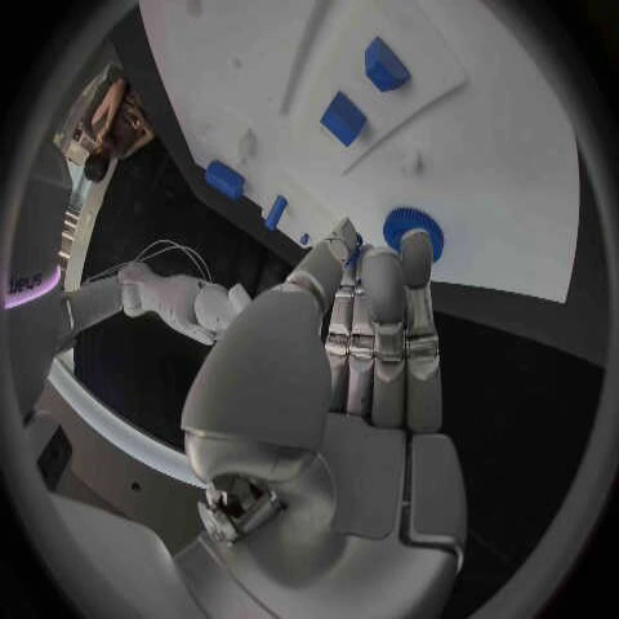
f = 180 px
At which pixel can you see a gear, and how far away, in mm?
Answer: (x=404, y=219), 126 millimetres
